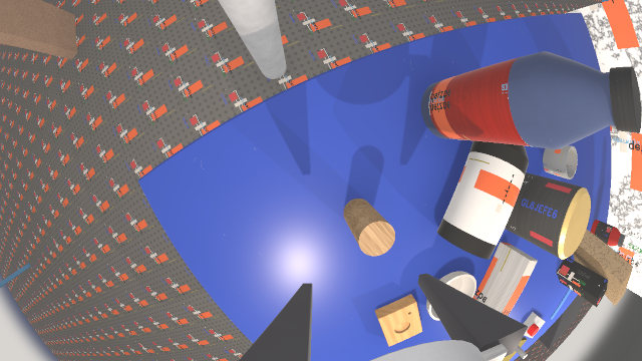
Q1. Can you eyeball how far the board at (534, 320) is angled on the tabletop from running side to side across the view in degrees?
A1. 34

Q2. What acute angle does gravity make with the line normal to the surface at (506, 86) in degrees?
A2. 89

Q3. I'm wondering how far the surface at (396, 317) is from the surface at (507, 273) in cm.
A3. 15.3

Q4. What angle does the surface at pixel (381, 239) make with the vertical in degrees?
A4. 90

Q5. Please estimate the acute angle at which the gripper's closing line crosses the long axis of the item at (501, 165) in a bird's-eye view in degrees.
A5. 67

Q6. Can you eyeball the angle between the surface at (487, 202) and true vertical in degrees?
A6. 49

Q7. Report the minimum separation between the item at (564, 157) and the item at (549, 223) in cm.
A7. 5.3

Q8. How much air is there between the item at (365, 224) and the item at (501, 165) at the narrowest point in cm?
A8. 6.5

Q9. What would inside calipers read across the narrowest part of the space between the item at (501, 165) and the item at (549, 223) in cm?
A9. 1.3

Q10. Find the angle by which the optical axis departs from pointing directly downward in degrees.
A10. 12

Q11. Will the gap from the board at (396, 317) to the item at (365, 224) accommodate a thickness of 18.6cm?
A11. no

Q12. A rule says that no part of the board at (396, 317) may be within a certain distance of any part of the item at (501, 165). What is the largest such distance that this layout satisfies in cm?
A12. 8.4

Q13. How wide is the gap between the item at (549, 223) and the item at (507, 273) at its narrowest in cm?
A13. 2.3

